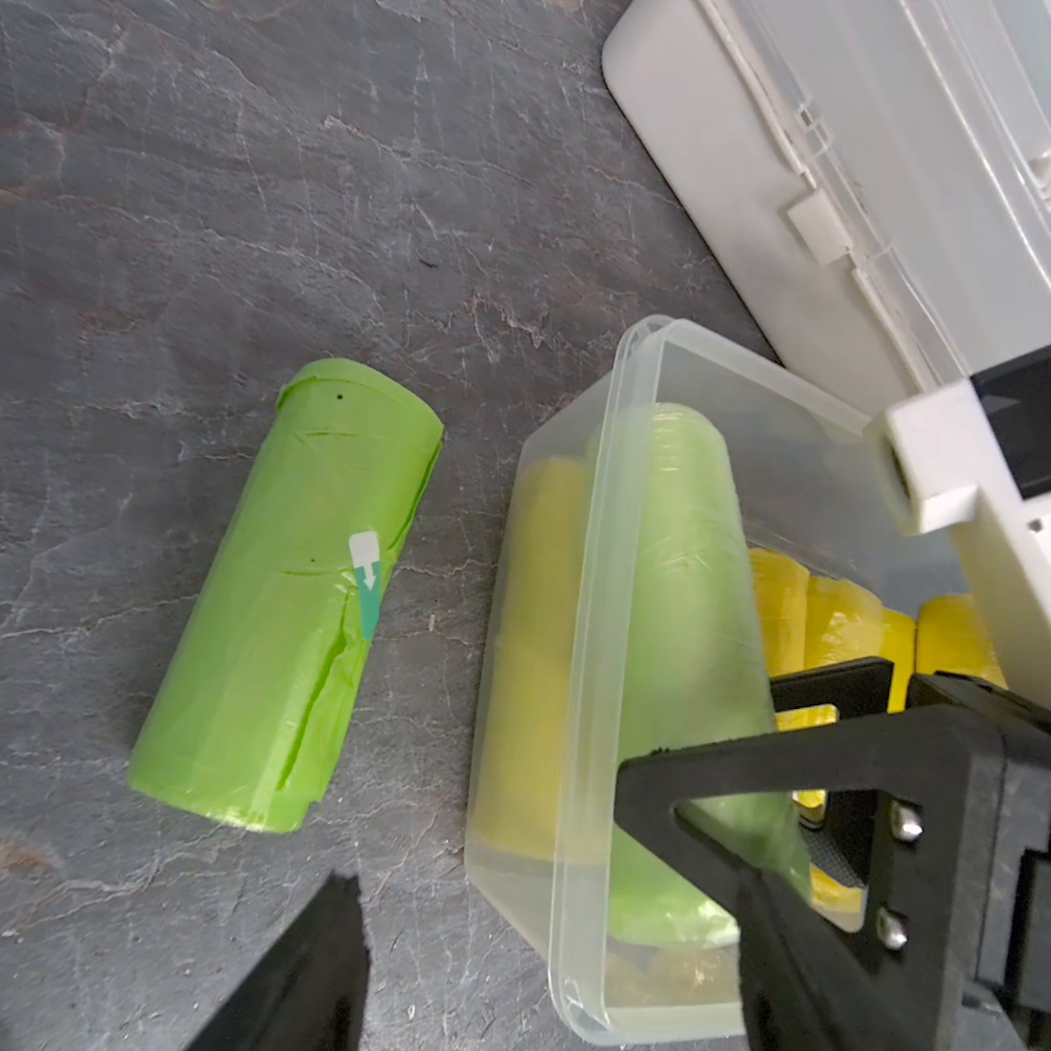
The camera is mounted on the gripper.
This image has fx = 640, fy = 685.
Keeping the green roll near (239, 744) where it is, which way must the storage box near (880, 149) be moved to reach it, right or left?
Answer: Left.
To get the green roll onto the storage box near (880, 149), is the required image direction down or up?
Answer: Up.
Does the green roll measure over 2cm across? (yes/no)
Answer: Yes.
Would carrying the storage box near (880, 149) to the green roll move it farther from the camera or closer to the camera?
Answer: Closer.
